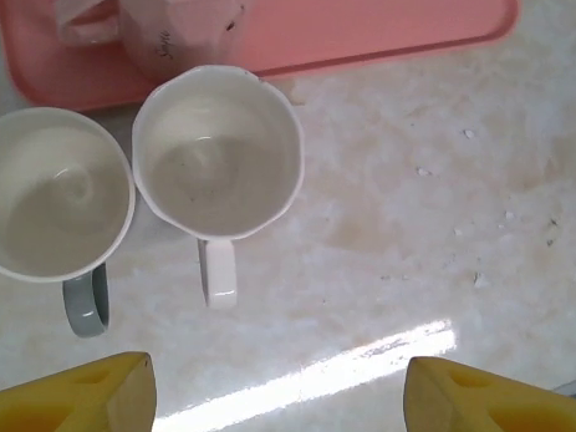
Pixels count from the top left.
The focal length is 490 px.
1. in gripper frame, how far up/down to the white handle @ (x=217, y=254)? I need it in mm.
Go 58 mm down.
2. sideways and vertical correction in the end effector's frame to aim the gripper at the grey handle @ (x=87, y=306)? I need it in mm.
Shift 95 mm left and 81 mm down.
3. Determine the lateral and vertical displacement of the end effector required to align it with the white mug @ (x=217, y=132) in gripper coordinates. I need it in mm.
Go 43 mm left and 32 mm down.
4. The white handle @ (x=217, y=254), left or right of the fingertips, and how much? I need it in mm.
From here, 31 mm left.
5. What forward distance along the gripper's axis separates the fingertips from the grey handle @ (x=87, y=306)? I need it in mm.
Estimated 123 mm.
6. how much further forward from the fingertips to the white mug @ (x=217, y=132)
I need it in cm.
24.6 cm.
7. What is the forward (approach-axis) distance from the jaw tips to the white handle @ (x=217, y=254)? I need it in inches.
5.3 in ahead.
